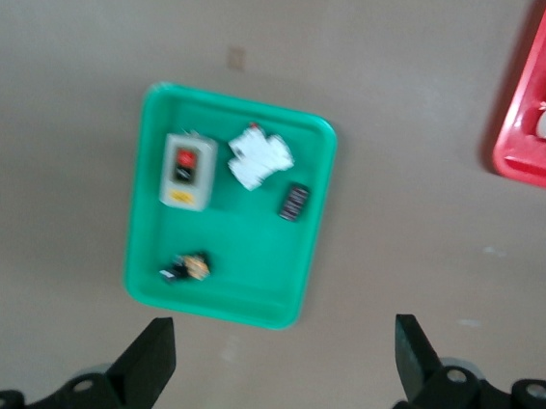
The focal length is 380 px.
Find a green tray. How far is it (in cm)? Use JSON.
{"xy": [261, 252], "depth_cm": 57.2}
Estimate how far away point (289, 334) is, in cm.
60.9
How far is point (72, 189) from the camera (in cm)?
55.4
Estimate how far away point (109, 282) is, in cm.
59.0
